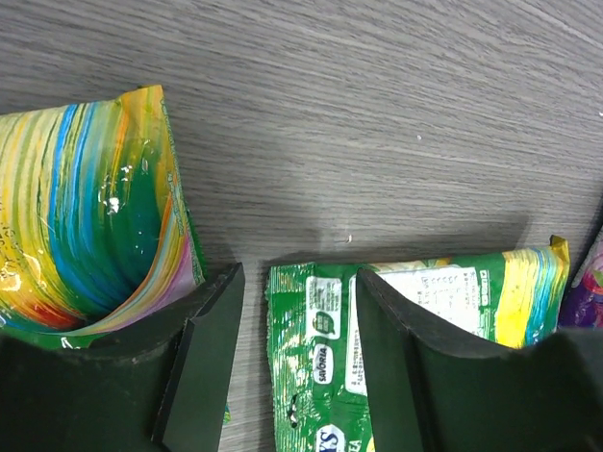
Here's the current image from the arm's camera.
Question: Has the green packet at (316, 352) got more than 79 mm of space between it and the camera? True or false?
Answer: true

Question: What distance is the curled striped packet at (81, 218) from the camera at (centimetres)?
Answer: approximately 9.6 cm

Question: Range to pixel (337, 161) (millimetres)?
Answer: approximately 152 mm

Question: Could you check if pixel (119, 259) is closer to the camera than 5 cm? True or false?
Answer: false

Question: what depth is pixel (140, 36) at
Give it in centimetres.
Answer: approximately 10.9 cm

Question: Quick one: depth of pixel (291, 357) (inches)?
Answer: approximately 6.1 in

